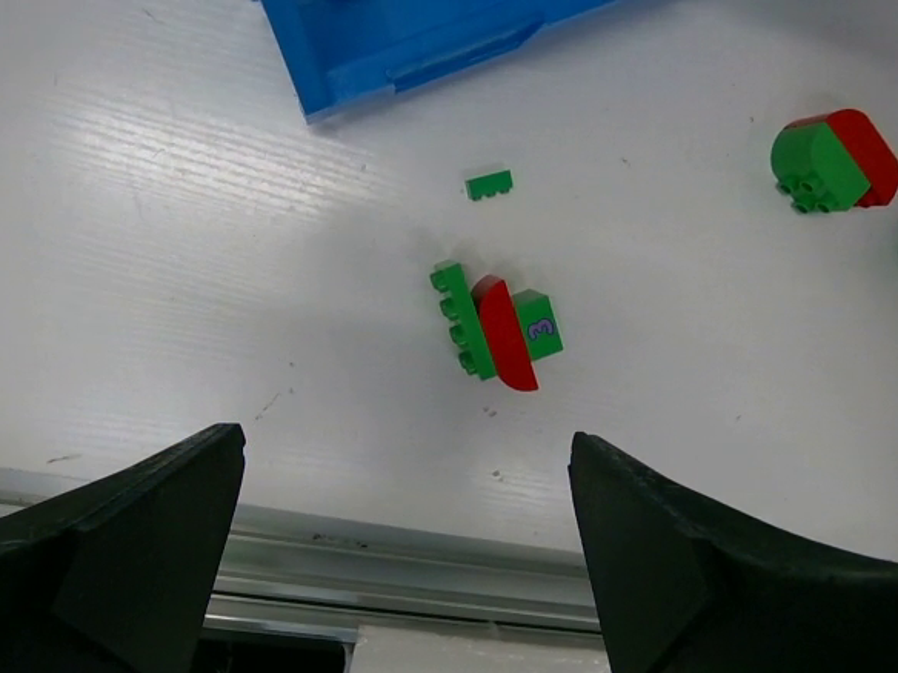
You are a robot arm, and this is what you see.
Question: Were the photo reflected across its vertical midline, where would the green lego located at (x=815, y=169) end up, right or left?
Answer: left

Question: Would cropping away the left half of this picture keep the green lego located at (x=815, y=169) in view?
Answer: yes

